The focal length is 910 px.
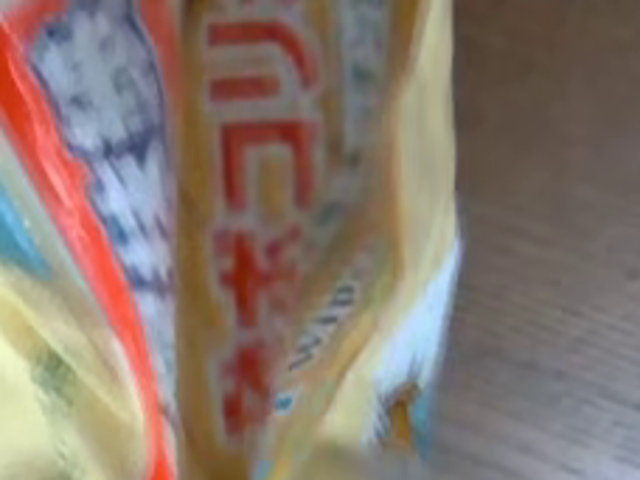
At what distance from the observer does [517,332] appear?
0.584ft

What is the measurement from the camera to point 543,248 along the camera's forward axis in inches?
6.75

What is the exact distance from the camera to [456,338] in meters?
0.179

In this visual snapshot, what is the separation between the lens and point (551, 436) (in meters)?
0.185

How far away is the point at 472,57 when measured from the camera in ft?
0.524

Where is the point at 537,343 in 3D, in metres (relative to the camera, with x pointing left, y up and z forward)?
(-0.040, -0.020, 0.178)

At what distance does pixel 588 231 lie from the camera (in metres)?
0.170

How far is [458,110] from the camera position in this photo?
0.163 metres

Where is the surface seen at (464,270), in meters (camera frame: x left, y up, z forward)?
(-0.026, -0.006, 0.174)

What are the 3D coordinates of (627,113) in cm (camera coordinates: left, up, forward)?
(-5.1, 2.1, 16.2)

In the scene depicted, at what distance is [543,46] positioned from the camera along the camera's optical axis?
0.159 meters

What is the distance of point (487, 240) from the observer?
172 mm
